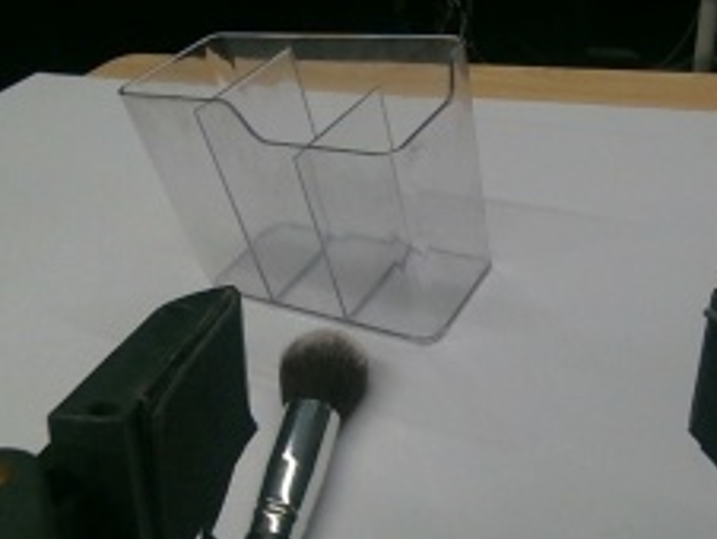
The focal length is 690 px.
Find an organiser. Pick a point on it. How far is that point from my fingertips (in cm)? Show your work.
Where the fingertips would meet: pixel (472, 356), depth: about 11.2 cm
Organiser: pixel (325, 175), depth: about 23.9 cm
Ahead = object depth - fingertip depth = 23.9 - 11.2 = 12.7 cm
Right of the fingertips: about -4.1 cm
Down from the fingertips: about -5.5 cm
Total distance = sqrt(ahead^2 + right^2 + down^2) = sqrt(12.7^2 + (-4.1)^2 + (-5.5)^2) = 14.4 cm
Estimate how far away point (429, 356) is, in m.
0.273
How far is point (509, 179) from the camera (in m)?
0.361
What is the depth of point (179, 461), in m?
0.076
